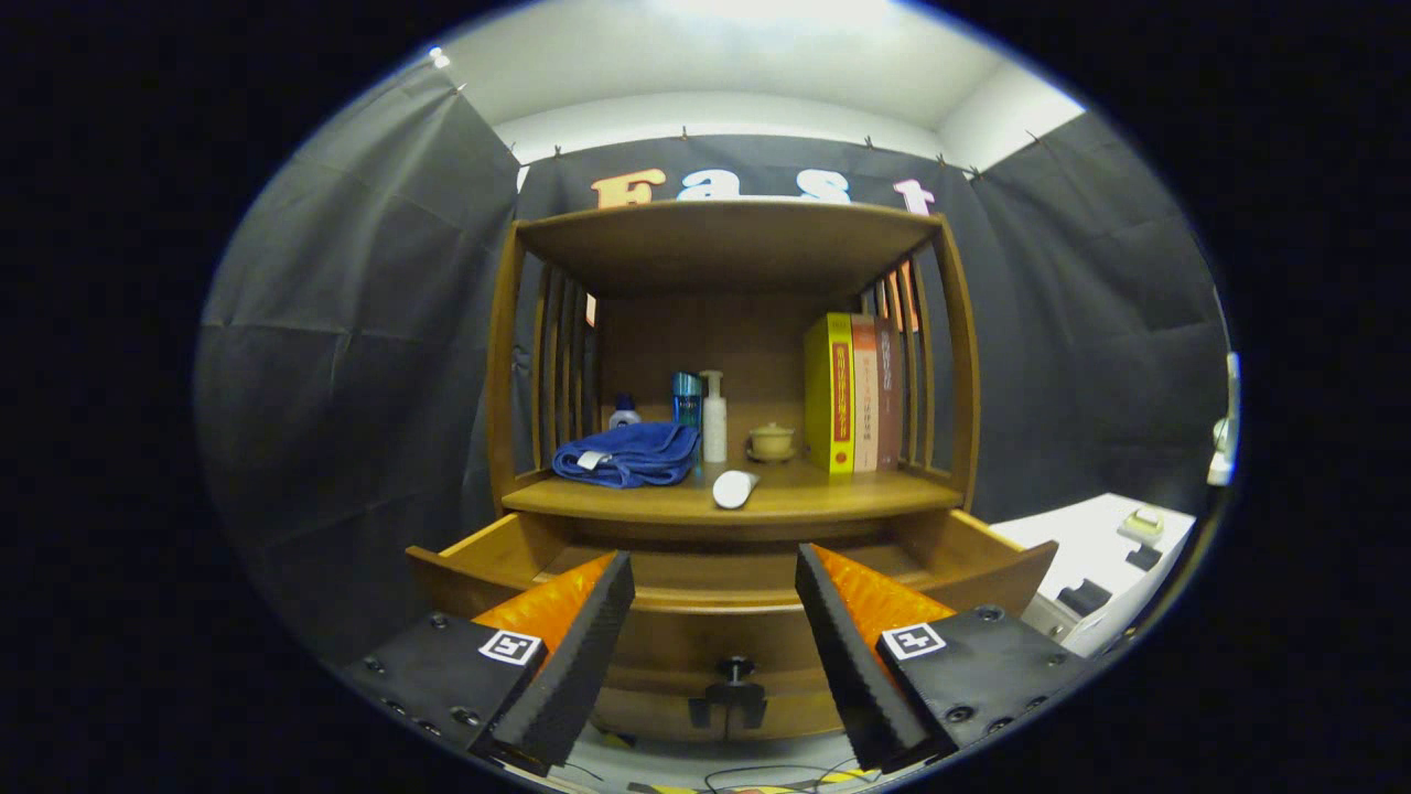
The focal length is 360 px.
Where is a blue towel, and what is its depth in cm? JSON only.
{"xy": [648, 448], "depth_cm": 48.8}
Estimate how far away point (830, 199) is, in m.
1.017
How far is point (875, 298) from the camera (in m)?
0.612
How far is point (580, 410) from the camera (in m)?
0.622
